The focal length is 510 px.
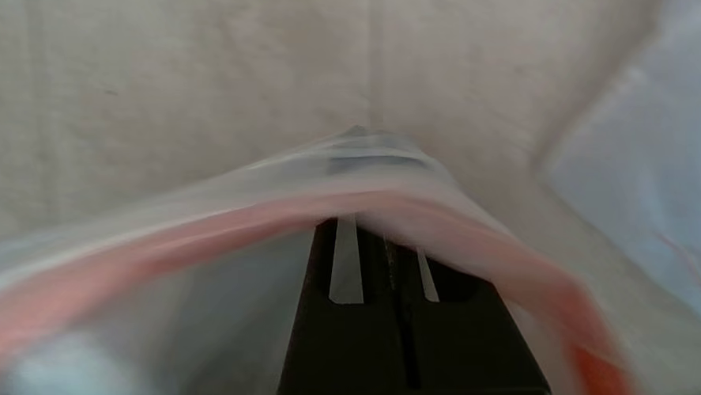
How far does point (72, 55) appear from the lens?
0.43 m

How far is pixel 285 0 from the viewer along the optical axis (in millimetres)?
380

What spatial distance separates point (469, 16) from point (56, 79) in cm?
36.0

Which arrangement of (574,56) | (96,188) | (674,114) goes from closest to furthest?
(674,114) → (574,56) → (96,188)

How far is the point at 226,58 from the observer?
0.40 m

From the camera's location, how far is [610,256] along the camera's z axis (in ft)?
1.18

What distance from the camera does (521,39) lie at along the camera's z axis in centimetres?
34.8

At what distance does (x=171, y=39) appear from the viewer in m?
0.41

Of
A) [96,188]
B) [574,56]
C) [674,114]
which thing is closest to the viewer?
[674,114]

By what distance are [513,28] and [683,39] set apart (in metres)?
0.11

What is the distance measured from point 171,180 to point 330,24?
189 millimetres

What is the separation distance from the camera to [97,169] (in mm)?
449

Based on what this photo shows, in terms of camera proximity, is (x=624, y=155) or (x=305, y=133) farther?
(x=305, y=133)

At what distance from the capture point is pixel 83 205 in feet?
1.51

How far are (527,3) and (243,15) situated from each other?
0.21 metres

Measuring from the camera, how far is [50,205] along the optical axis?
469 millimetres

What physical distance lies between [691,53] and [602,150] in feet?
0.22

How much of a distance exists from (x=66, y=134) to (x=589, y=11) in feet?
1.44

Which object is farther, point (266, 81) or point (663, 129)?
point (266, 81)

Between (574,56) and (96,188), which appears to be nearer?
(574,56)

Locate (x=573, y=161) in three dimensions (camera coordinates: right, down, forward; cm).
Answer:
(13.8, -2.3, 31.7)

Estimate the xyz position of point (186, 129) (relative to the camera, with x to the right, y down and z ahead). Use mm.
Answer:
(-138, -57, 420)

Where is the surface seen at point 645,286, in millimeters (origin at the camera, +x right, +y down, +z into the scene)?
(203, 61, 359)
